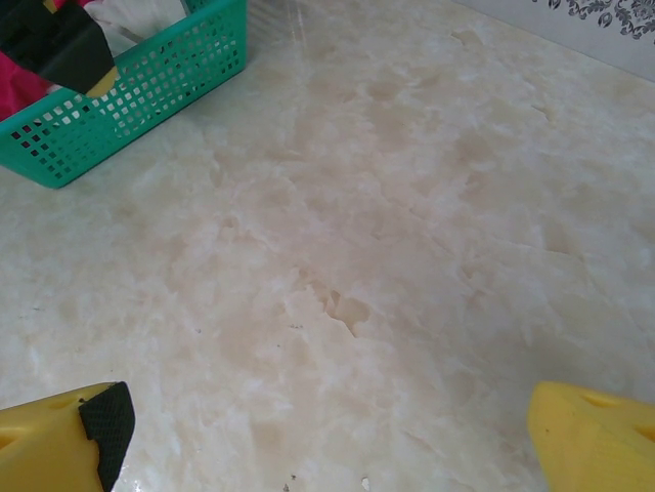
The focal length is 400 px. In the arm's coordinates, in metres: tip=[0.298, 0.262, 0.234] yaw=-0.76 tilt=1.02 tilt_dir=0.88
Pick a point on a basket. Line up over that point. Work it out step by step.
Basket: pixel (62, 135)
Going straight down, the gripper lands at: (361, 470)
Error right in the image: about -0.278 m
Error up in the image: about 0.287 m
Image right, in the arm's axes = (cos(yaw), sin(yaw)) = (cos(-0.76), sin(-0.76)) = (0.725, -0.689)
Image up, in the arm's axes = (-sin(yaw), cos(yaw)) = (0.689, 0.725)
Move = error right * image right + error up * image up = -0.278 * (0.725, -0.689) + 0.287 * (0.689, 0.725) = (-0.004, 0.400) m
Goal = tip + move = (0.298, 0.262) + (-0.004, 0.400) = (0.294, 0.662) m
Distance to move = sqrt((-0.004)^2 + 0.400^2) = 0.400 m
Lined up before the move (within 0.02 m)? 0.400 >= 0.02, so no
